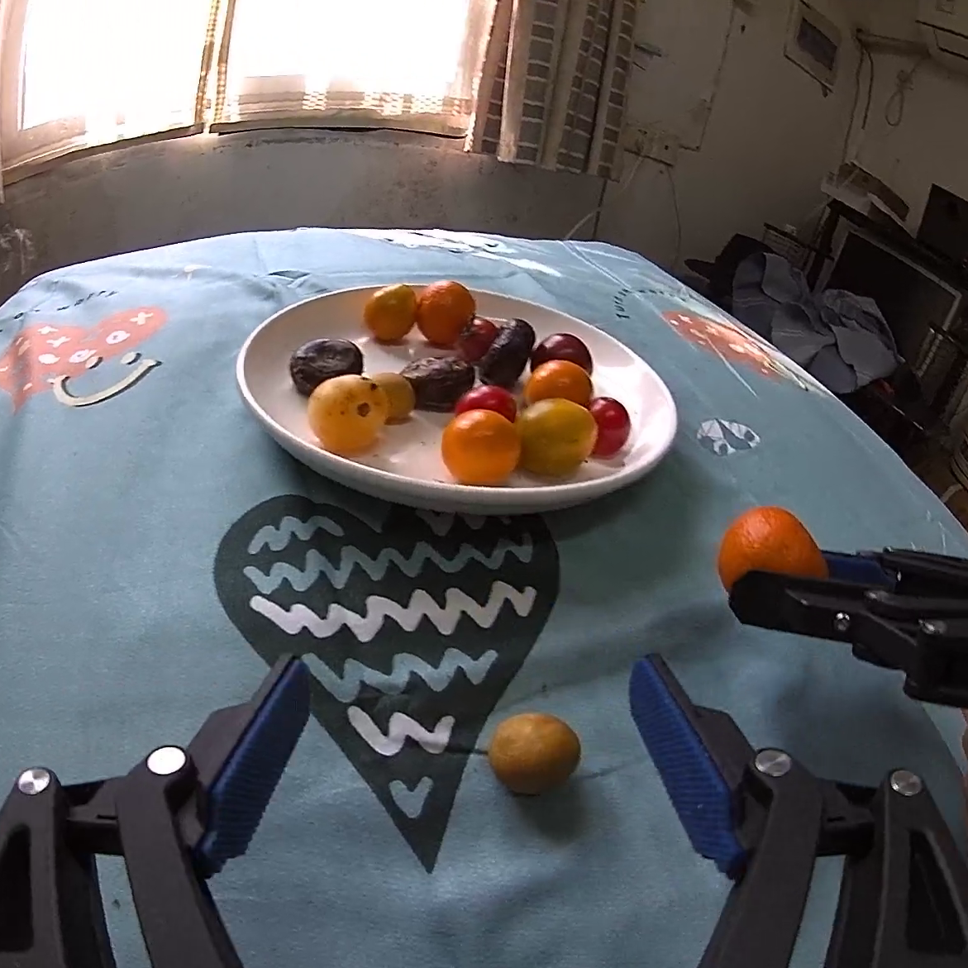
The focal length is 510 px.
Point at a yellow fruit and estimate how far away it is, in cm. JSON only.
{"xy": [346, 408], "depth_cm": 22.3}
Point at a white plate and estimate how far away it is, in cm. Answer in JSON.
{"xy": [283, 333], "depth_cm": 29.2}
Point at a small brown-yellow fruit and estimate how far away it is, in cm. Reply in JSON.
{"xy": [535, 748], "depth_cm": 14.0}
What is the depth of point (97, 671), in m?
0.14
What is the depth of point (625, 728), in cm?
16.9
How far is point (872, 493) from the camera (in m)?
0.31
